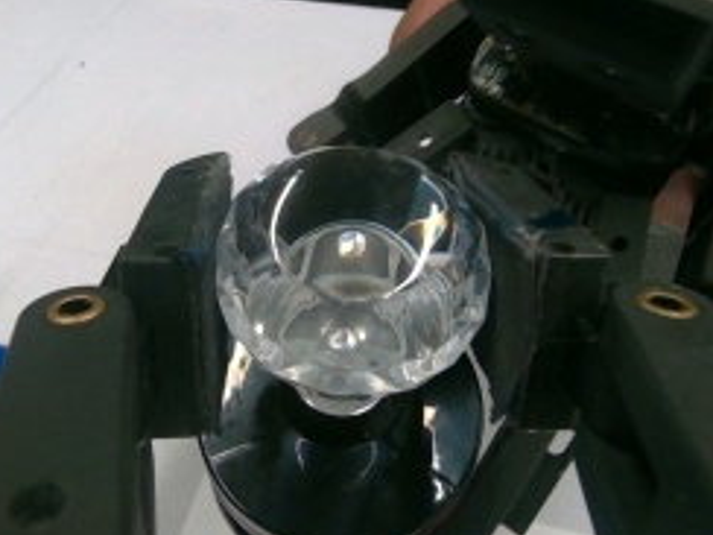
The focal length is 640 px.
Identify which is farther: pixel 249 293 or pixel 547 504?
pixel 547 504

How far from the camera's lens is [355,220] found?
3.79 inches

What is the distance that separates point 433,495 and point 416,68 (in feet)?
0.320

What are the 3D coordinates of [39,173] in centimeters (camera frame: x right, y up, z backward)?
(-17.0, 5.0, -32.6)

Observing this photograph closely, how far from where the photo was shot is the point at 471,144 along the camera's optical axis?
0.151 metres

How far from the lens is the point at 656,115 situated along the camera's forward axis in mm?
131

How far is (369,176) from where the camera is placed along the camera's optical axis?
0.323 ft

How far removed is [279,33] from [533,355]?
0.406 m

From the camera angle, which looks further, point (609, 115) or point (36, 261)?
point (36, 261)

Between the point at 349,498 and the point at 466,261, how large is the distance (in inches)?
1.86

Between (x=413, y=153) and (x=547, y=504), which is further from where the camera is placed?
(x=547, y=504)

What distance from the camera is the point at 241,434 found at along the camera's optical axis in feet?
0.367

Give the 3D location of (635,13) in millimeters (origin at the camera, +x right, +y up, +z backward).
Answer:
(45, 41, -104)

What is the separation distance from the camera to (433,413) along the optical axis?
0.401 ft

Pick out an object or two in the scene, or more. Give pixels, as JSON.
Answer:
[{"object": "clear knob", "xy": [352, 261]}]

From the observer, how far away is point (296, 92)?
0.392 metres

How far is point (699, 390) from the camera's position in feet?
0.213

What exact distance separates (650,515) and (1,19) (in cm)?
50.7
